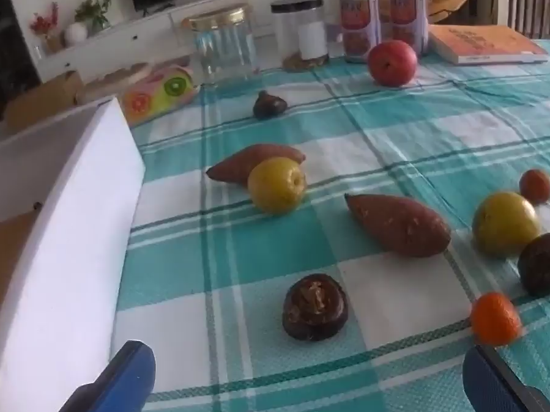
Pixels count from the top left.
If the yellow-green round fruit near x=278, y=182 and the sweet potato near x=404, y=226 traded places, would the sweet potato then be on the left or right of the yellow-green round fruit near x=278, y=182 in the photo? left
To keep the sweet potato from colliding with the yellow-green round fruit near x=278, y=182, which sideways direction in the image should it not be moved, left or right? left
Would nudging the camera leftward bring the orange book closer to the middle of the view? no
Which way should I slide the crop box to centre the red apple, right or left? right
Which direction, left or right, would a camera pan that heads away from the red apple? left
